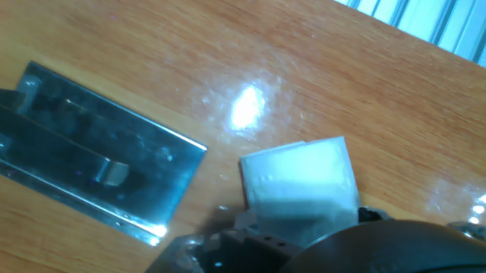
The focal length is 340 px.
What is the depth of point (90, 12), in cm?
31.1
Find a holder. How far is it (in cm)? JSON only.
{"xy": [90, 164], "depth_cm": 29.7}
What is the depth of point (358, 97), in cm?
31.8
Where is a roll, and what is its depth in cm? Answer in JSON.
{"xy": [300, 182], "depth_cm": 22.7}
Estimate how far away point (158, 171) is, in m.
0.301
